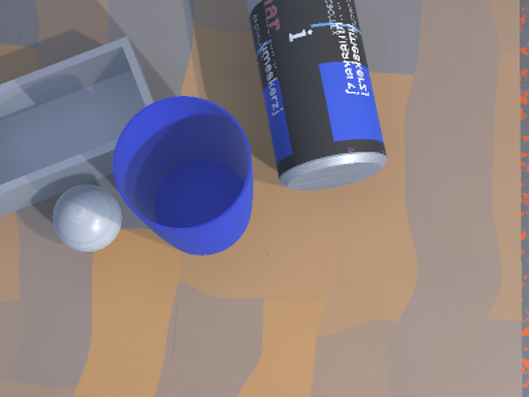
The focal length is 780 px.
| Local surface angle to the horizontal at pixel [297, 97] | 28° |
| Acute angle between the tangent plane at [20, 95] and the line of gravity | 0° |
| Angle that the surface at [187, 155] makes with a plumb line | 4° |
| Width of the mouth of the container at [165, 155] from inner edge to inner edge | 6.8cm |
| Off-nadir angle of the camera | 12° |
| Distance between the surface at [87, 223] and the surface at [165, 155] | 6.3cm |
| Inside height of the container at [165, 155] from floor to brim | 10.7cm |
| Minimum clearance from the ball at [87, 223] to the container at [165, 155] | 1.6cm |
